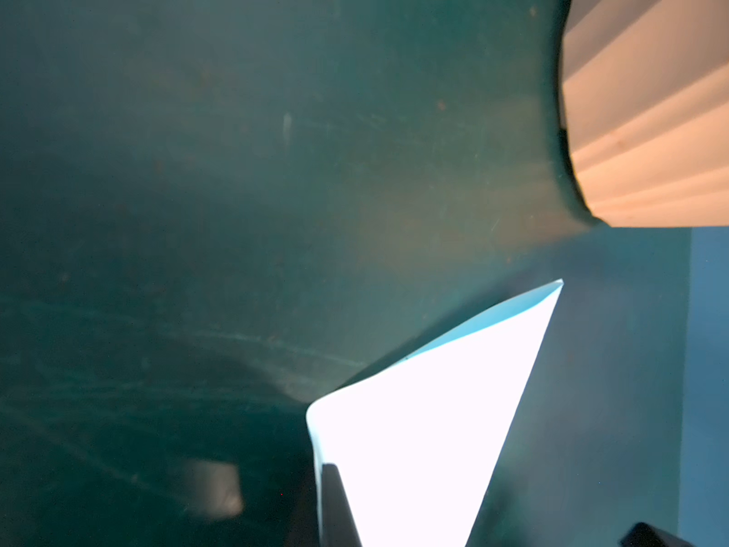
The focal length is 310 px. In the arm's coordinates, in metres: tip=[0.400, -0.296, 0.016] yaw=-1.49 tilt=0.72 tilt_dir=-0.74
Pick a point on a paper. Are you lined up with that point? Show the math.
Paper: pixel (410, 431)
Spot straight below the gripper: (316, 456)
Error right in the image ≈ 0.043 m
Error up in the image ≈ -0.002 m
Image right, in the arm's axes = (cos(yaw), sin(yaw)) = (cos(-1.49), sin(-1.49)) = (0.081, -0.997)
Image up, in the arm's axes = (-sin(yaw), cos(yaw)) = (0.997, 0.081)
Move = error right * image right + error up * image up = 0.043 * (0.081, -0.997) + (-0.002) * (0.997, 0.081) = (0.001, -0.043) m
Goal = tip + move = (0.400, -0.296) + (0.001, -0.043) = (0.401, -0.339) m
Distance to move = sqrt(0.001^2 + (-0.043)^2) = 0.043 m
Lined up (within 0.02 m)? 0.043 >= 0.02, so no
